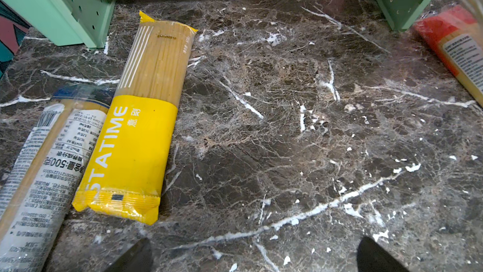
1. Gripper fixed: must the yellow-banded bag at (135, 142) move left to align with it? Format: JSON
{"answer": false}
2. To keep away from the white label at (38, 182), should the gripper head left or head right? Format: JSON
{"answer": "right"}
